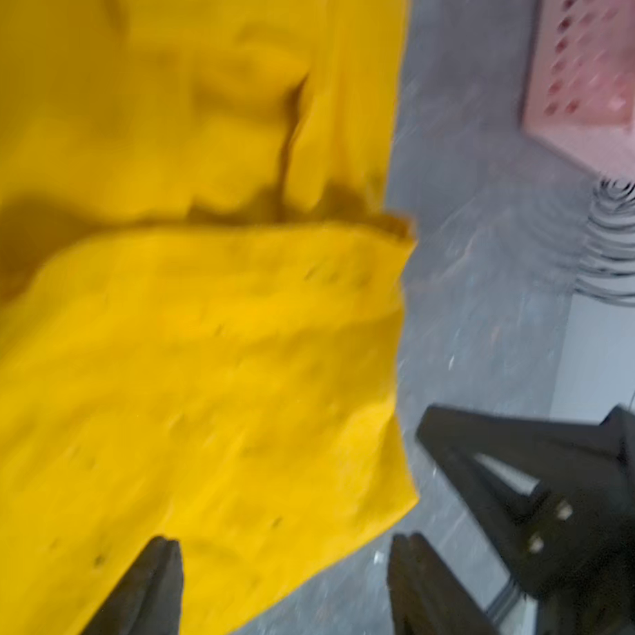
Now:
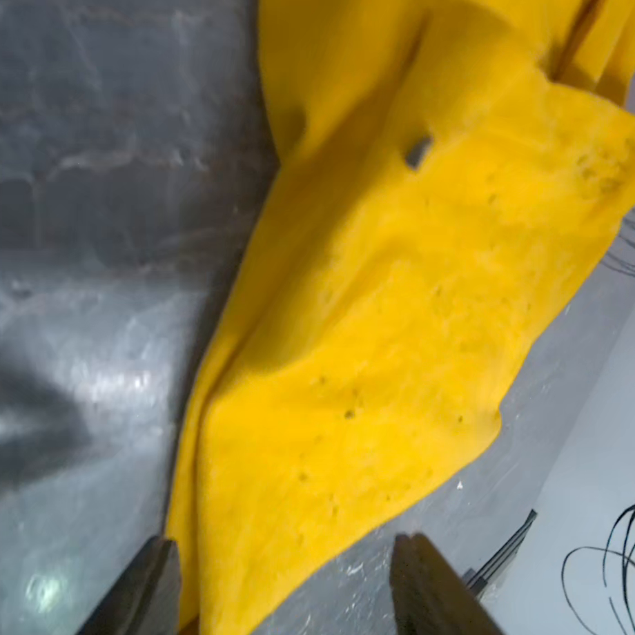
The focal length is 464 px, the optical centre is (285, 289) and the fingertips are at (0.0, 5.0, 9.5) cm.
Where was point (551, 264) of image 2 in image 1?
[340, 352]
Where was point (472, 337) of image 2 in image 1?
[255, 442]
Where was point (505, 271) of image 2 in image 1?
[272, 377]
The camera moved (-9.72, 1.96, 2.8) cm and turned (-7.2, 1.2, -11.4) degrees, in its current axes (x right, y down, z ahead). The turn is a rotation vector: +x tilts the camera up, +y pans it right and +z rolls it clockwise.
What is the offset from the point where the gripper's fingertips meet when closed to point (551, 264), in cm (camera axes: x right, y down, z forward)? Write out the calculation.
In image 1: (340, 352)
Lens distortion: small
Corrected for the turn = (340, 352) rotated by (7.2, -1.2, 11.4) degrees = (322, 302)
Shift in x = 322 - 551 = -229 px
Pixels from centre = 322 - 285 = 37 px
Depth = (focal length * move right - pixels from centre * move ahead) / shift = (464 * (-9.72) - 37 * 2.8) / (-229) = (-4510.08 - 103.6) / (-229) = -4613.68 / (-229) = 20.1 cm
Right of the camera = (x - centre x) * depth / focal length = (551 - 285) * 20.1 / 464 = 11.5 cm
Down from the camera = (y - centre y) * depth / focal length = (264 - 289) * 20.1 / 464 = -1.1 cm
Offset = (right, down, depth) - fingertips = (11.5, -1.1, 20.1) - (0.0, 5.0, 9.5) = (11.5, -6.1, 10.6) cm
Between the fingers? no
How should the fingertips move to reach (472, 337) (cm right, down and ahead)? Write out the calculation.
In image 1: (255, 442)
Lens distortion: small
Corrected for the turn = (255, 442) rotated by (7.2, -1.2, 11.4) degrees = (223, 371)
Shift in x = 223 - 472 = -249 px
Pixels from centre = 223 - 285 = -62 px
Depth = (focal length * move right - pixels from centre * move ahead) / shift = (464 * (-9.72) - (-62) * 2.8) / (-249) = (-4510.08 - (-173.6)) / (-249) = -4336.48 / (-249) = 17.4 cm
Right of the camera = (x - centre x) * depth / focal length = (472 - 285) * 17.4 / 464 = 7.0 cm
Down from the camera = (y - centre y) * depth / focal length = (337 - 289) * 17.4 / 464 = 1.8 cm
Offset = (right, down, depth) - fingertips = (7.0, 1.8, 17.4) - (0.0, 5.0, 9.5) = (7.0, -3.2, 7.9) cm
Between the fingers? no
